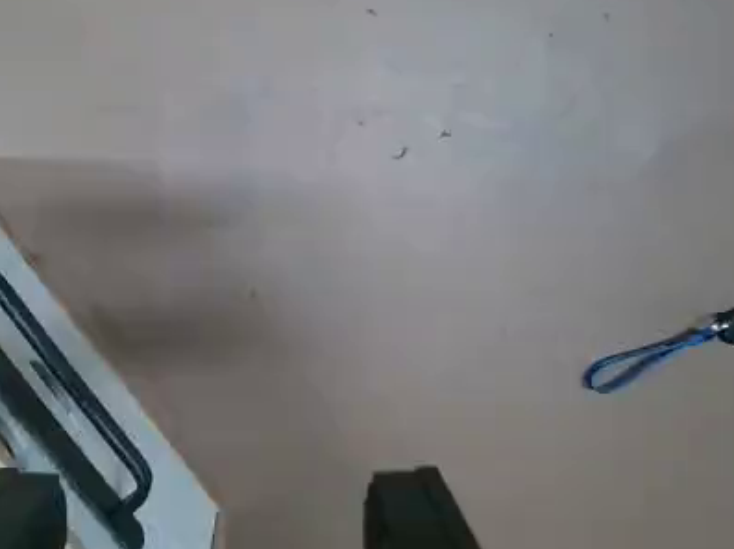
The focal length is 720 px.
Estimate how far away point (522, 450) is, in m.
0.558
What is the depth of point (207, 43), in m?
0.517
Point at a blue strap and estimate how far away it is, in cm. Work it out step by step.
Position in the image: (655, 353)
Endpoints: (585, 383), (714, 332)
Size in pixels = √((714 − 585)² + (383 − 332)²) = 139 px
Actual size ≈ 10.3 cm
Distance = focal length × actual size / size in pixels = 720 × 10.3 / 139 = 53.4 cm
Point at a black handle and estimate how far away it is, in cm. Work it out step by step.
Position in the image: (117, 511)
Endpoints: (9, 412), (71, 364)
Size in pixels = √((71 − 9)² + (412 − 364)²) = 78 px
Actual size ≈ 4.1 cm
Distance = focal length × actual size / size in pixels = 720 × 4.1 / 78 = 37.8 cm
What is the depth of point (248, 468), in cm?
56.4
